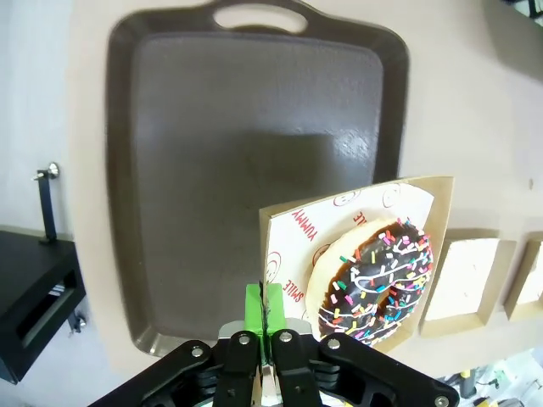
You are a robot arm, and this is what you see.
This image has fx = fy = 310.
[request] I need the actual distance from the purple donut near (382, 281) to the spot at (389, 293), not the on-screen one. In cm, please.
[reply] From the purple donut near (382, 281) to the spot at (389, 293) it is 2.1 cm.
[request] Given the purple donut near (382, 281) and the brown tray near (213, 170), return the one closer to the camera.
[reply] Checking the purple donut near (382, 281) against the brown tray near (213, 170), the one with less depth is the purple donut.
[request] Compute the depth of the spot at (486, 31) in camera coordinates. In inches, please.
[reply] The camera is separated from the spot at (486, 31) by 10.4 in.
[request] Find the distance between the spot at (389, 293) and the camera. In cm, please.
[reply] The estimated depth of the spot at (389, 293) from the camera is 17.2 cm.
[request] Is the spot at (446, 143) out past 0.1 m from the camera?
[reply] Yes.
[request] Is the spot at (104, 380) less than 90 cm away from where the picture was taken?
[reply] No.
